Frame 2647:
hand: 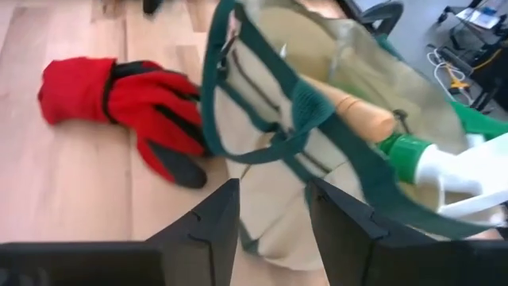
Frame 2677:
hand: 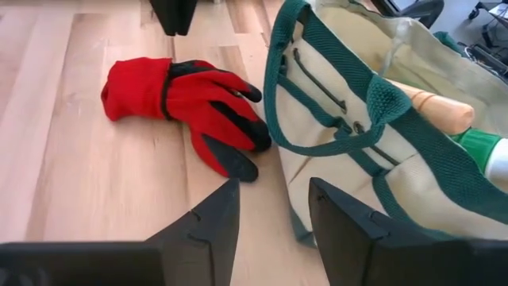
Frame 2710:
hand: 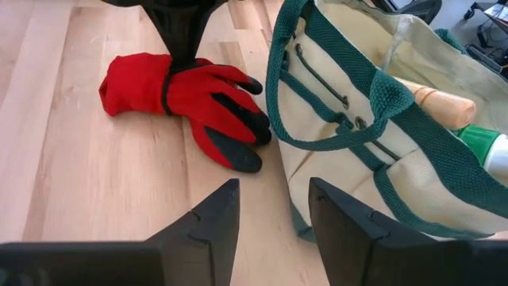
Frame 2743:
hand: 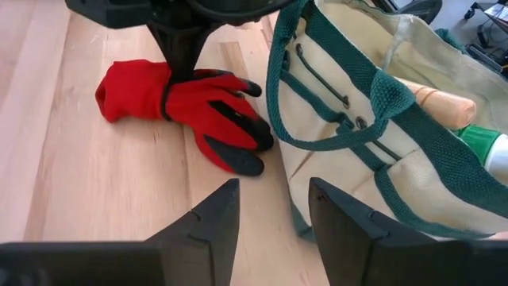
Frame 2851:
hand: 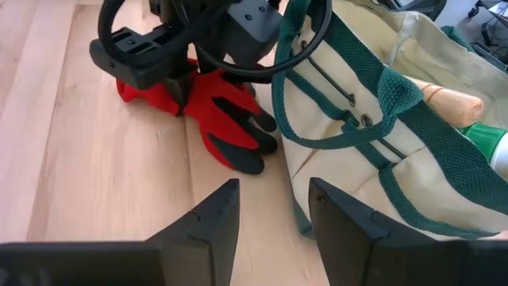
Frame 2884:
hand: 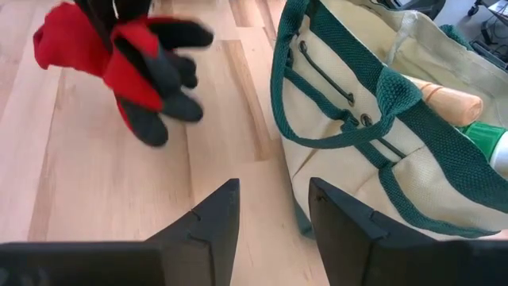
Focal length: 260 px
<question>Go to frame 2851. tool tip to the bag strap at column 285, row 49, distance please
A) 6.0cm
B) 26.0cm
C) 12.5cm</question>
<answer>C)</answer>
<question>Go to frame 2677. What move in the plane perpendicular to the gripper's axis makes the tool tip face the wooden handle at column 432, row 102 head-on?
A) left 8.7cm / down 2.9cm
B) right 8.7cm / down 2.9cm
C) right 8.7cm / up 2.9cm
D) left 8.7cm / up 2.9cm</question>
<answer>C)</answer>
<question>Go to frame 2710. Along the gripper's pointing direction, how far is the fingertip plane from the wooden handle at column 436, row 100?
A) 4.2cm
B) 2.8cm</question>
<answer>A)</answer>
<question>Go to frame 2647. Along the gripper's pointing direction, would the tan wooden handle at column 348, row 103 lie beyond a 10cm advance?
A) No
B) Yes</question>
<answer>A)</answer>
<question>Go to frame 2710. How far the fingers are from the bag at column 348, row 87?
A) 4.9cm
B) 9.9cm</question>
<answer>B)</answer>
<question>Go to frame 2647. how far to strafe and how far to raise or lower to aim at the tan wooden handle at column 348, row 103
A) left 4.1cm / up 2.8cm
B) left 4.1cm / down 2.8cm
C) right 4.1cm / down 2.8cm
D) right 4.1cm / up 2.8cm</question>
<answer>D)</answer>
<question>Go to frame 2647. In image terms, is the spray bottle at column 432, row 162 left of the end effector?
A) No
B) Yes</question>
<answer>A)</answer>
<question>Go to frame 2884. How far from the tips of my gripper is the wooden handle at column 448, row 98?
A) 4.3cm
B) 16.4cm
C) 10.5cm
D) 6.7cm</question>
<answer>C)</answer>
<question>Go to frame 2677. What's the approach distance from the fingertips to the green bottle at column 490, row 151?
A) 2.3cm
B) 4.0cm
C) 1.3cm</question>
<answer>B)</answer>
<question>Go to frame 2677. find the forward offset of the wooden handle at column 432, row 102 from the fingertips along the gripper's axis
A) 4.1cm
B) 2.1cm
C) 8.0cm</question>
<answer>A)</answer>
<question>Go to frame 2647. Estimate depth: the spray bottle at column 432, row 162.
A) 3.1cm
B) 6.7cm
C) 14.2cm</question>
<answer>C)</answer>
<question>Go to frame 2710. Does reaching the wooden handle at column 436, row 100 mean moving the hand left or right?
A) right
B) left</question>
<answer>A)</answer>
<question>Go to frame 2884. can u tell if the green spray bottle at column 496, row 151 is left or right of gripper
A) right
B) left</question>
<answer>A)</answer>
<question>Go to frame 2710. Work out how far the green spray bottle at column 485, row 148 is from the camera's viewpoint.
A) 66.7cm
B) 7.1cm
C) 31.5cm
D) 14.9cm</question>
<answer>D)</answer>
